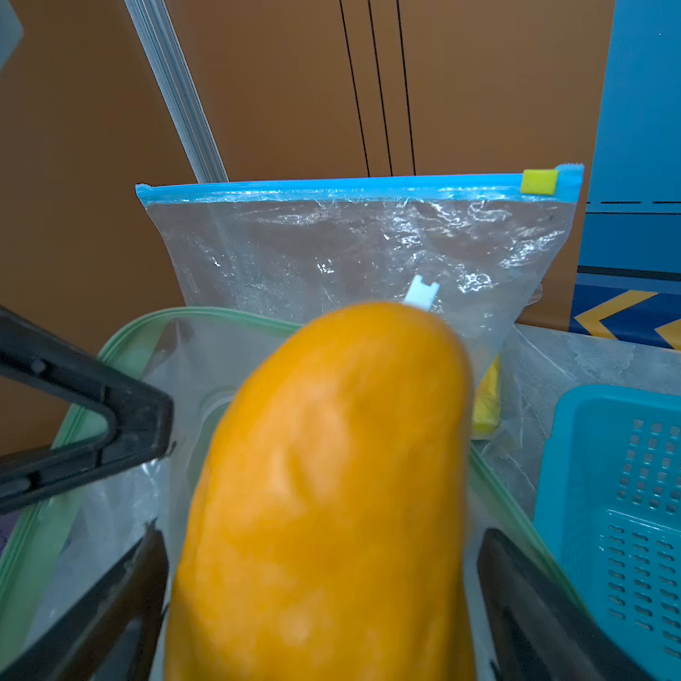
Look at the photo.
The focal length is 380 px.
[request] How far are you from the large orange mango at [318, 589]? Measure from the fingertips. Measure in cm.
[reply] Approx. 2.4 cm
